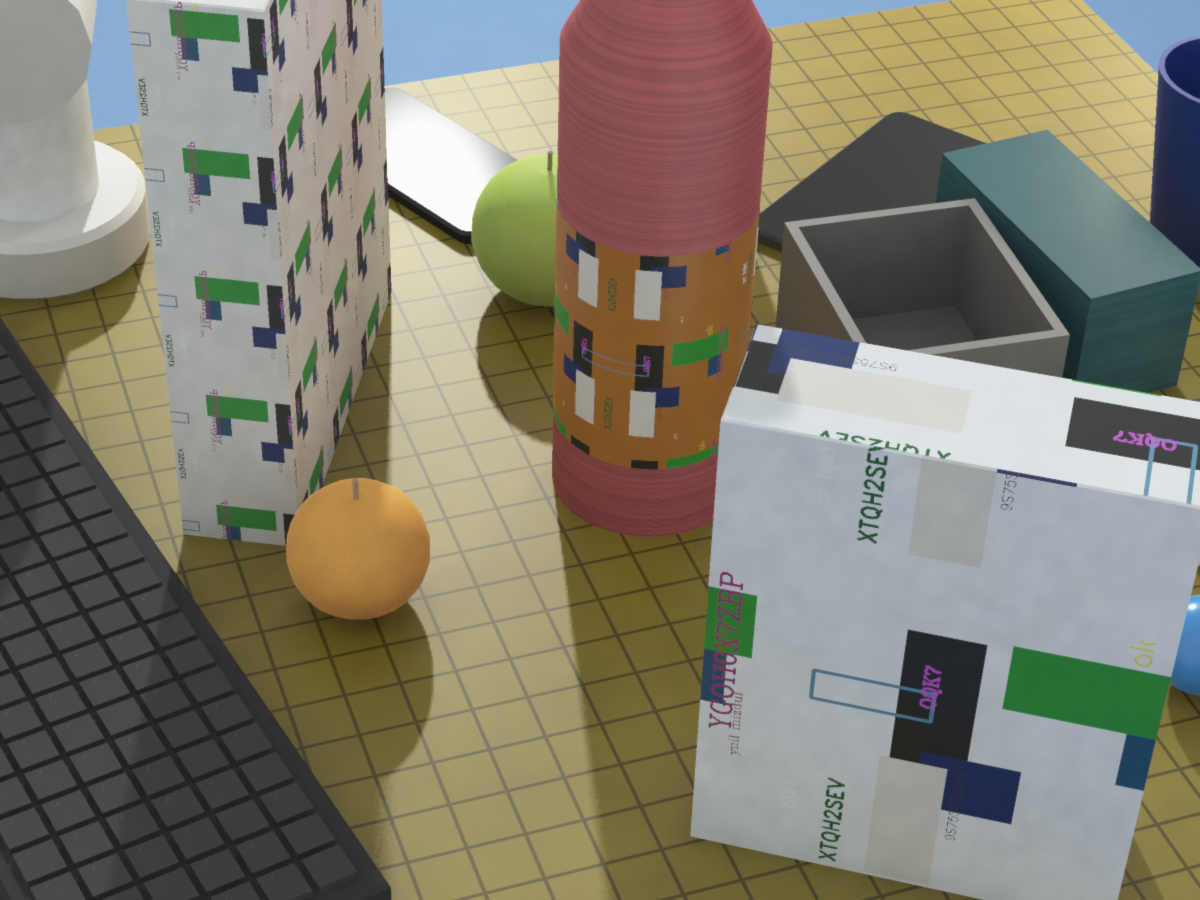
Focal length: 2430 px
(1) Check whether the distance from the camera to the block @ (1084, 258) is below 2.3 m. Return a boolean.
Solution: true
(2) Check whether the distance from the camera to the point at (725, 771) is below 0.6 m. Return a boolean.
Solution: false
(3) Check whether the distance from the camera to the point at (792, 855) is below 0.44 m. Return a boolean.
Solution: false
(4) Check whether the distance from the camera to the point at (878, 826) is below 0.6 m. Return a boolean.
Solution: false
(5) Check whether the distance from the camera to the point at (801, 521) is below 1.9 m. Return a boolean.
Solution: true
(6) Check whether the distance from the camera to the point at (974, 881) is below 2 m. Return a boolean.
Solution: true
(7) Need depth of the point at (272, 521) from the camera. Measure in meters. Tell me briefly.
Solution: The distance from the camera to the point at (272, 521) is 1.095 m.
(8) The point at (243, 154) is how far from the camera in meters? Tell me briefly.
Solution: The point at (243, 154) sits 0.974 m from the camera.
